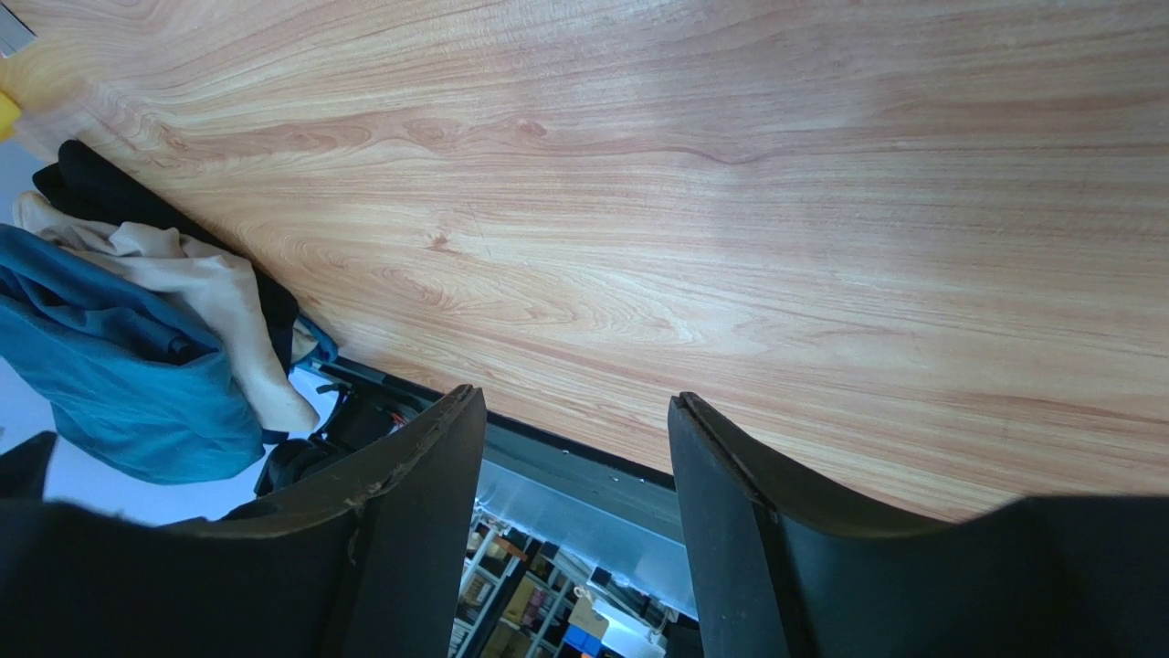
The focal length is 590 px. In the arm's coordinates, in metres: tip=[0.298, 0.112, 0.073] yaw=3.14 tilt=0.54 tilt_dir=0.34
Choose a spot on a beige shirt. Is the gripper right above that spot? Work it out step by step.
Beige shirt: pixel (206, 295)
Spot straight below the gripper: (676, 227)
Offset right in the picture ≈ -0.335 m
Offset up in the picture ≈ -0.228 m
Picture right, in the arm's axes = (cos(yaw), sin(yaw)) = (cos(3.14), sin(3.14)) = (-1.000, 0.002)
Picture up, in the arm's axes = (-sin(yaw), cos(yaw)) = (-0.002, -1.000)
Move = offset right × picture right + offset up × picture up = -0.335 × (-1.000, 0.002) + (-0.228) × (-0.002, -1.000) = (0.335, 0.227) m
New position = tip + move = (0.298, 0.112) + (0.335, 0.227) = (0.633, 0.339) m
Length of the move = √(0.335² + 0.227²) = 0.405 m
Lined up (within 0.02 m)? 0.405 ≥ 0.02, so no
